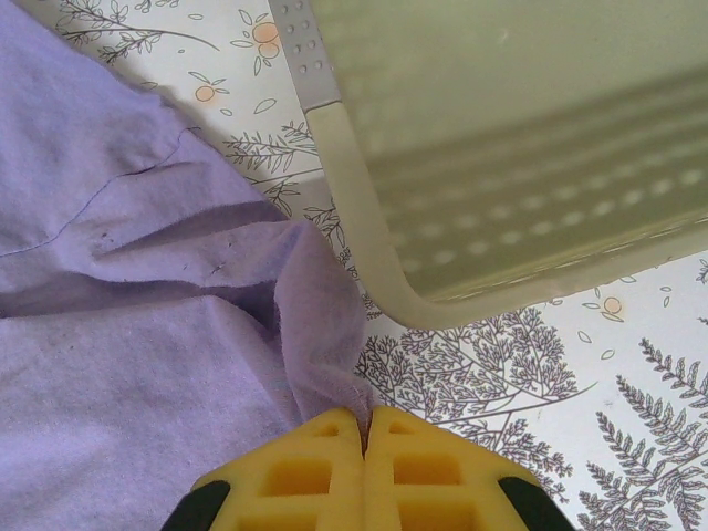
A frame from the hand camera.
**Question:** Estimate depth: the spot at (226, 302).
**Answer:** Maybe 0.169 meters.

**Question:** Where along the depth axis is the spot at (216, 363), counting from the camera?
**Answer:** It's 0.163 meters away.

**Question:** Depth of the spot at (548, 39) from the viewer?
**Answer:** 0.206 meters, roughly.

